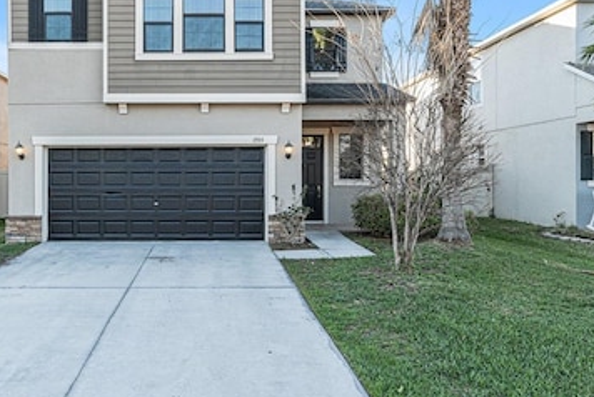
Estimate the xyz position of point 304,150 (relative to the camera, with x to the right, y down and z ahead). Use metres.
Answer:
(0.15, -1.31, 15.60)

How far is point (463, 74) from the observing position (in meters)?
10.8

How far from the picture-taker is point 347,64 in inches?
606

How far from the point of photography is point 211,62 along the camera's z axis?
461 inches

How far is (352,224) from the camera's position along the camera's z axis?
15.2 m

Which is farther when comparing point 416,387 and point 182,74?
point 182,74

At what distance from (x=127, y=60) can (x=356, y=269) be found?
6.52 meters

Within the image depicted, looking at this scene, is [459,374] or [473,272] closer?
[459,374]

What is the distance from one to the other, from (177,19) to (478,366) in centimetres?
927

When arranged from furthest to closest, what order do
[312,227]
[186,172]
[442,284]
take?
[312,227], [186,172], [442,284]

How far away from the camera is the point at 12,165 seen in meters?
11.3

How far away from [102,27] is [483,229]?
433 inches

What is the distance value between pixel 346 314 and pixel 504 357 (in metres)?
1.83

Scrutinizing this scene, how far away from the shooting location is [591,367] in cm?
512

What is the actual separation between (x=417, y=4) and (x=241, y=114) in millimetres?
4073

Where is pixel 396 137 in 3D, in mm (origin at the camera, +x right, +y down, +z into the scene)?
(1384, -883, 8387)

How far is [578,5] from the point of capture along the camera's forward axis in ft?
52.2

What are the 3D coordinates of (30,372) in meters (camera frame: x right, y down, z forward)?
(-2.26, 1.49, 4.49)

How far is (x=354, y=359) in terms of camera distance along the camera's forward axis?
5.13 meters

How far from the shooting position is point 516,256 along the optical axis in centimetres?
1090

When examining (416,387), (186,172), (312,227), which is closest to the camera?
(416,387)

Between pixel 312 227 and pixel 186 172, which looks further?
pixel 312 227

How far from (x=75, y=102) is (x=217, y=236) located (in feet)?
14.0
